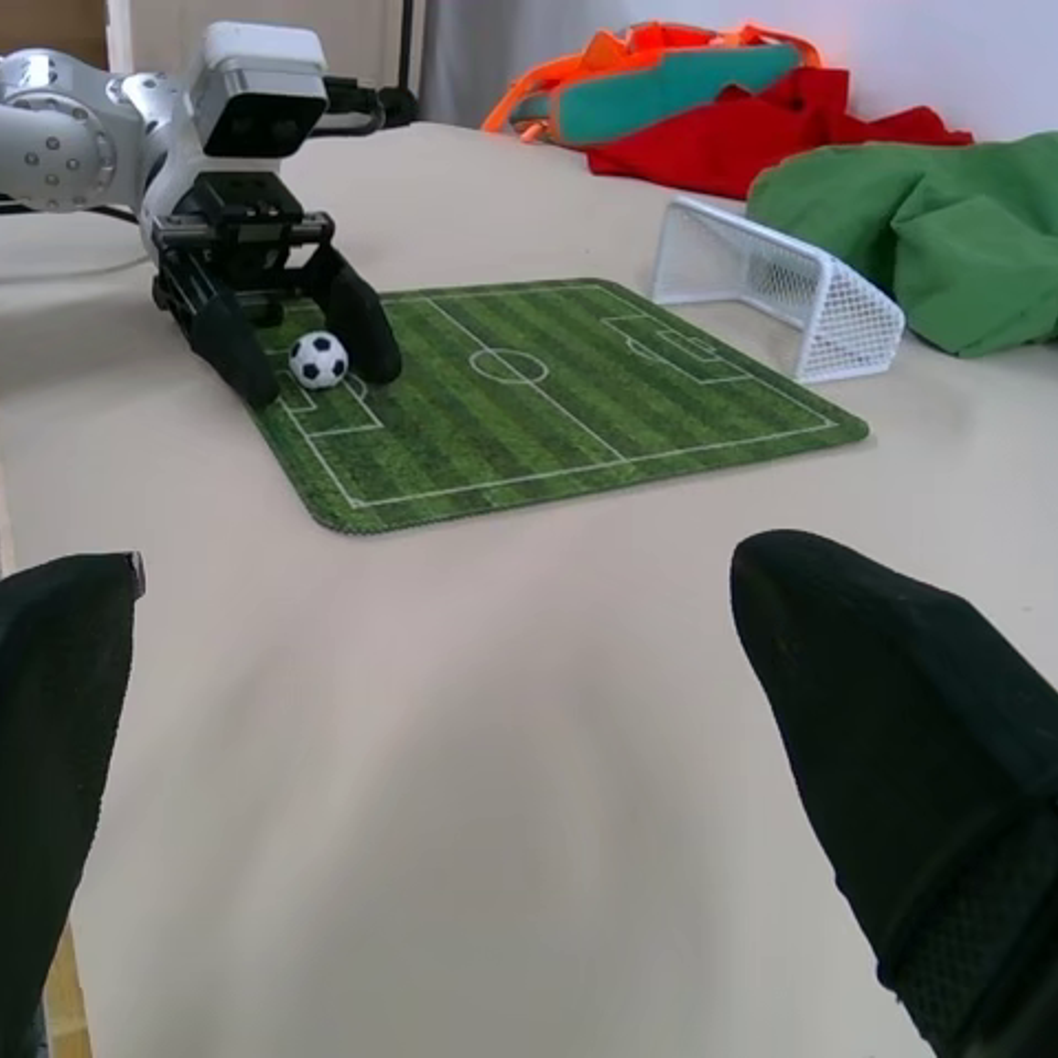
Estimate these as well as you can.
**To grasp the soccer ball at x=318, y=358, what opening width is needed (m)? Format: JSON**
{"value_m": 0.022}

